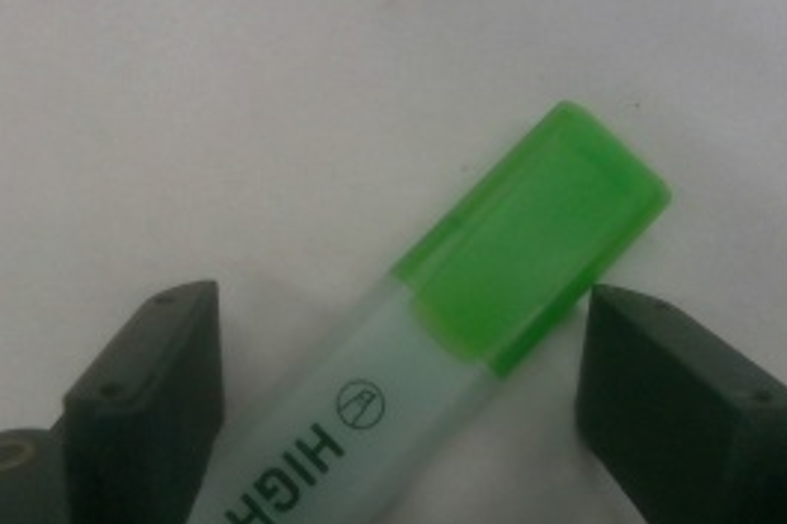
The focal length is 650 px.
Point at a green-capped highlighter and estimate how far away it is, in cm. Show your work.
Pixel: (315, 460)
Opposite edges: (335, 337), (440, 436)
Size in pixels = sqrt((440 - 335)^2 + (436 - 337)^2) = 144 px
Real size: about 2.2 cm
Depth = focal length * real size / size in pixels = 650 * 2.2 / 144 = 9.9 cm
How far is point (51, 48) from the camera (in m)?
0.118
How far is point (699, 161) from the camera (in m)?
0.113
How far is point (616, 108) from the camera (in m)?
0.114
